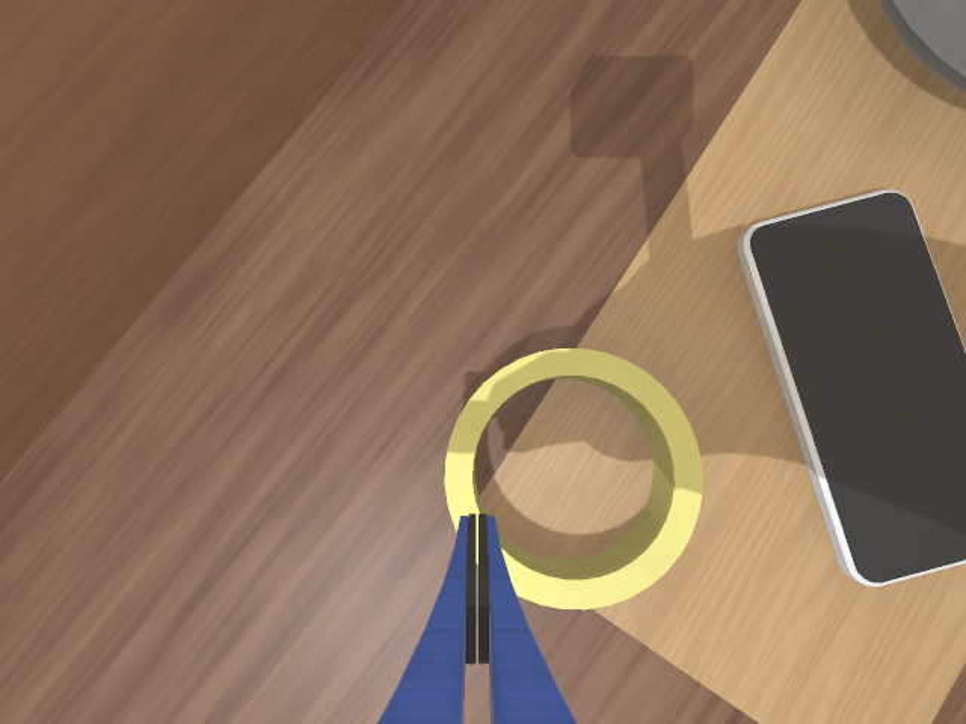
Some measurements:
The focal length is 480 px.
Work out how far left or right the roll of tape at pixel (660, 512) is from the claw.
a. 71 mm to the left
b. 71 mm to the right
b. 71 mm to the right

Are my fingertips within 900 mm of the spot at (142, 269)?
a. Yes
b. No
a. Yes

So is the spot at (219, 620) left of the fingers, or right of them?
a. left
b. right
a. left

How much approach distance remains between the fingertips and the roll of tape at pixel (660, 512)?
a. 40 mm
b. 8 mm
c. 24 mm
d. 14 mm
a. 40 mm

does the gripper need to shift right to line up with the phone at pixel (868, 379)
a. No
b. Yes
b. Yes

